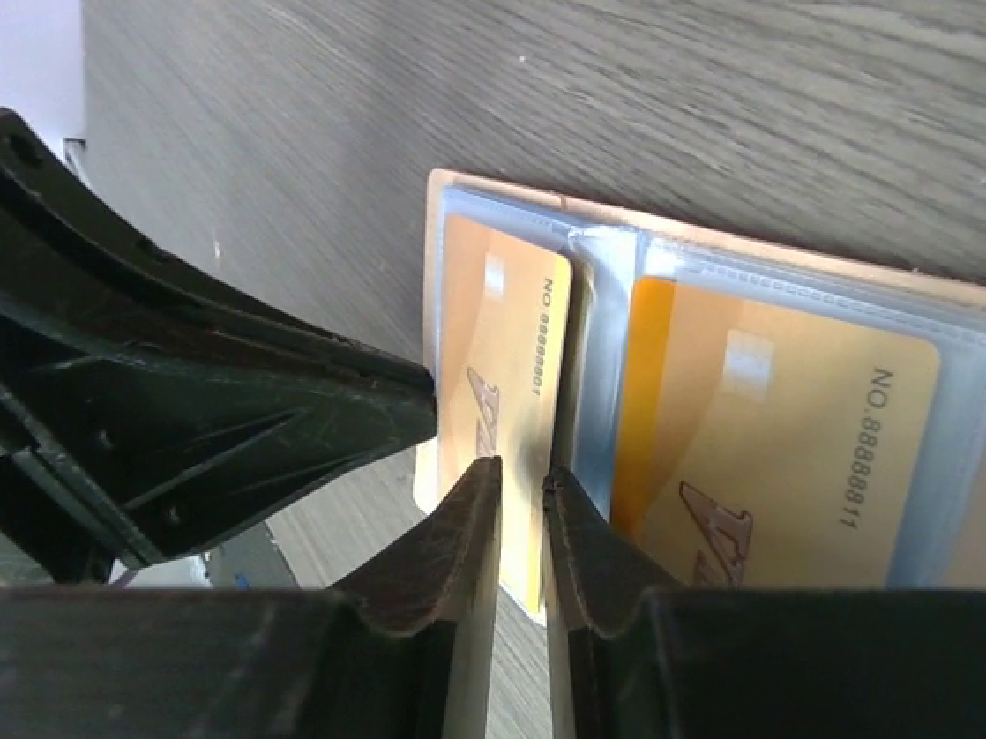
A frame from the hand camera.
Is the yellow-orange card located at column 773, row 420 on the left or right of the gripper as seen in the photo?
right

